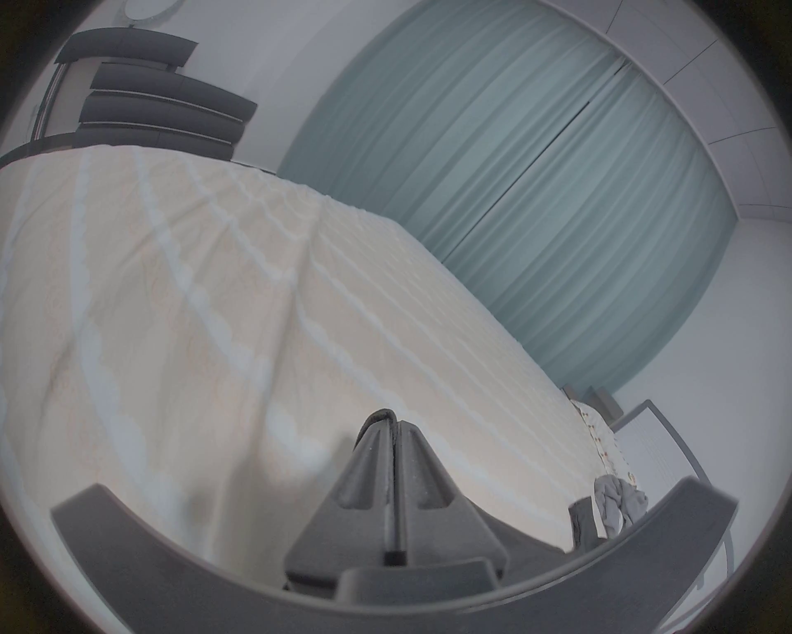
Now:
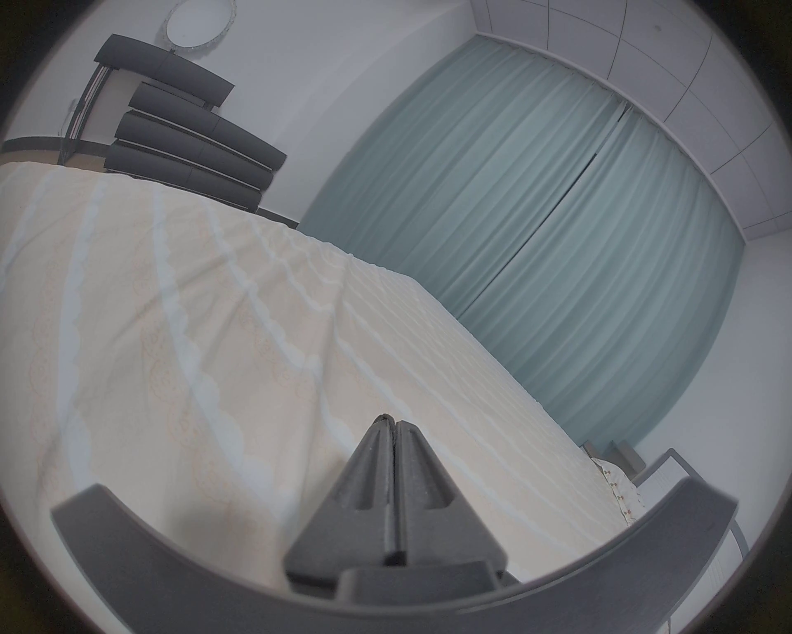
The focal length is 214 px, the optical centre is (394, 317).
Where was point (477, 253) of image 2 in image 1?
[460, 194]
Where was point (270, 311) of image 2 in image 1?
[250, 239]
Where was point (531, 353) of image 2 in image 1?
[513, 294]
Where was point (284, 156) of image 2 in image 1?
[254, 105]
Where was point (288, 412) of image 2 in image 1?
[269, 311]
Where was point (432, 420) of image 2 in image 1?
[403, 332]
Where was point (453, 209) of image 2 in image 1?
[436, 149]
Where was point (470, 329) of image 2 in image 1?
[454, 270]
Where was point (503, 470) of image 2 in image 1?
[473, 384]
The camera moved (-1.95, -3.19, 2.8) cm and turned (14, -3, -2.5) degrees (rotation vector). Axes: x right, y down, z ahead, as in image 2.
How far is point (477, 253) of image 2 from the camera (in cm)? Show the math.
Match in image 1: (460, 194)
Lens distortion: too large to triangulate
Depth ~ 128.3 cm
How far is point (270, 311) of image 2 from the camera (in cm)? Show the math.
Match in image 1: (250, 239)
Lens distortion: too large to triangulate
Depth ~ 18.0 cm
